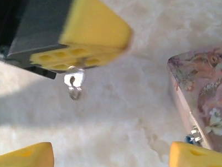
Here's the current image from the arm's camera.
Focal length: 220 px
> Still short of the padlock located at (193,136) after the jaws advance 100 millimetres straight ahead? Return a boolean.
true
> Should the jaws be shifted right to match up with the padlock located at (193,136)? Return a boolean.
true
